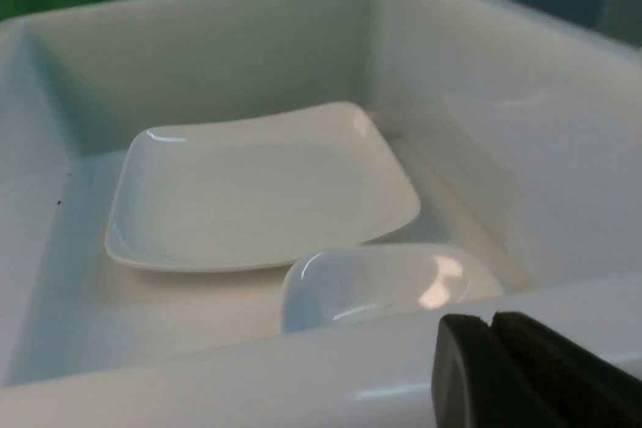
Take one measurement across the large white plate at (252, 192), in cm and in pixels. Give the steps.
Real size ≈ 24.6 cm
Edge pixels: (112, 211), (402, 170)
Size in pixels = √((402 - 112)² + (211 - 170)²) = 293 px
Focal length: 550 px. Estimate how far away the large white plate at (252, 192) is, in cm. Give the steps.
Distance = focal length × real size / size in pixels = 550 × 24.6 / 293 = 46.2 cm
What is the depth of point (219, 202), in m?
0.47
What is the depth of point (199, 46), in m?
0.56
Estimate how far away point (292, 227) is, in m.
0.42
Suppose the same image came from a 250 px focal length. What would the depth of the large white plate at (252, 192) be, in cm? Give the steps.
Distance = focal length × real size / size in pixels = 250 × 24.6 / 293 = 21.0 cm
